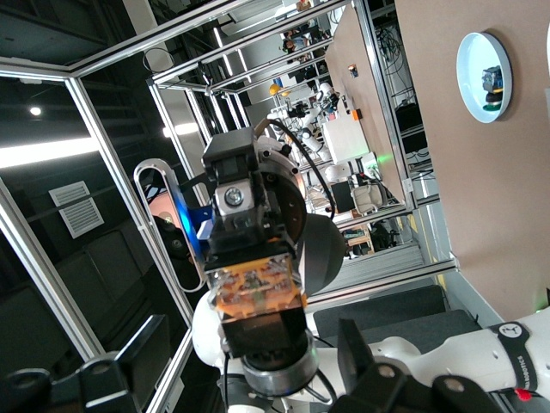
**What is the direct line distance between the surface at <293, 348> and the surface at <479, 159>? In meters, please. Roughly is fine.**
About 0.84 m apart.

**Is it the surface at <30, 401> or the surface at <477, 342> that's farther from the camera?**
The surface at <477, 342> is further away.

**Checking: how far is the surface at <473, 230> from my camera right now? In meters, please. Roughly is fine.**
I'd say 1.03 m.

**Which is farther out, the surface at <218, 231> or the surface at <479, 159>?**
That's the surface at <479, 159>.

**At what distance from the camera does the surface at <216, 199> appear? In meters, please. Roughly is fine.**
It's roughly 0.20 m from the lens.

